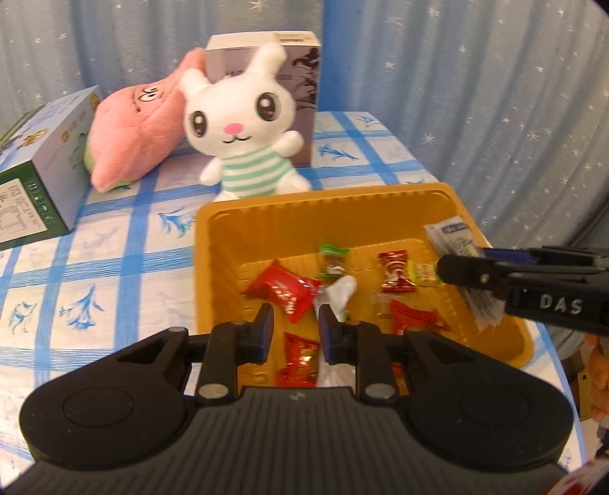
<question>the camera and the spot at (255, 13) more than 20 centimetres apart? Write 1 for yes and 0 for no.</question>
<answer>1</answer>
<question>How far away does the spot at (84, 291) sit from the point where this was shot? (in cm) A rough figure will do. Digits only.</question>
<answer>25</answer>
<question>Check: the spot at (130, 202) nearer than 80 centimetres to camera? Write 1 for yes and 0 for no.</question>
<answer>1</answer>
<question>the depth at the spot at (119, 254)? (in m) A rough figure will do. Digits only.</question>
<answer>0.29</answer>
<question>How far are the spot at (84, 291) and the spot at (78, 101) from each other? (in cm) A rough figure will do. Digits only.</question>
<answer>32</answer>
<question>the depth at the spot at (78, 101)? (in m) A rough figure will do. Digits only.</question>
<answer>0.32</answer>
